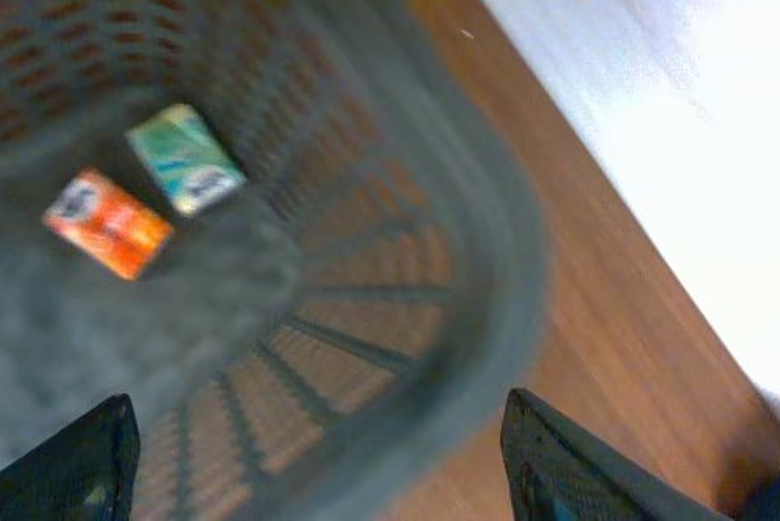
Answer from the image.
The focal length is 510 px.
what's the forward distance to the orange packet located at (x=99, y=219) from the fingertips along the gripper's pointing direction 265mm.
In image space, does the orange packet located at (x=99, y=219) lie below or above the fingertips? Above.
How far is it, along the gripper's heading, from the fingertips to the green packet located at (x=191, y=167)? 300mm.
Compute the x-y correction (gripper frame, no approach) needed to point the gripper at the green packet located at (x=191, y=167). Left by 100mm / down by 49mm.
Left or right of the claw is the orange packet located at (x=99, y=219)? Left.
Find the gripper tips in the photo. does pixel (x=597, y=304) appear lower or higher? Higher.
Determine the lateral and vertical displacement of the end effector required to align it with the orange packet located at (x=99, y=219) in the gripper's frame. Left by 161mm / down by 77mm.
